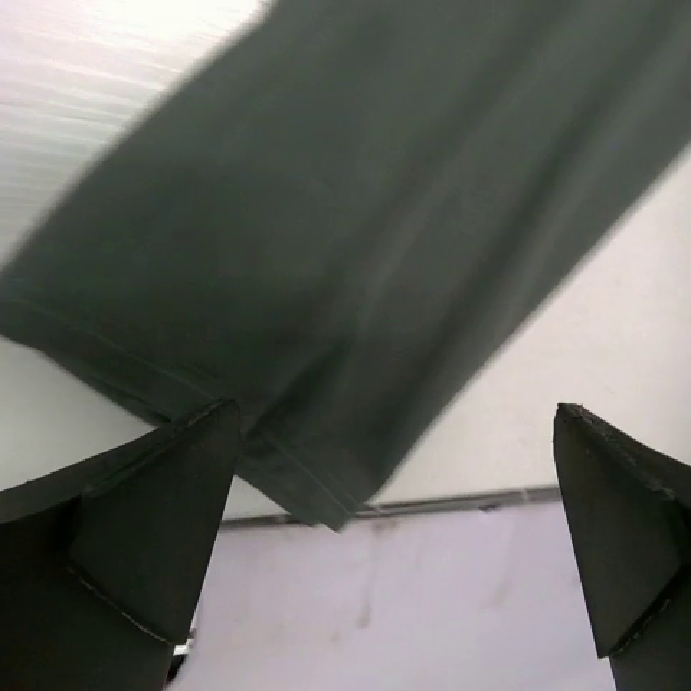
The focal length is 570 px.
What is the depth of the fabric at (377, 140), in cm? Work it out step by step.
True size ≈ 17.0 cm
Opposite edges: (255, 29), (545, 294)
Size in pixels = √((545 − 255)² + (294 − 29)²) = 393 px
Depth = focal length × true size / size in pixels = 570 × 17.0 / 393 = 24.7 cm
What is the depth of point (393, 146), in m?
0.223
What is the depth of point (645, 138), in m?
0.262
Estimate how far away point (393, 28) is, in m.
0.203
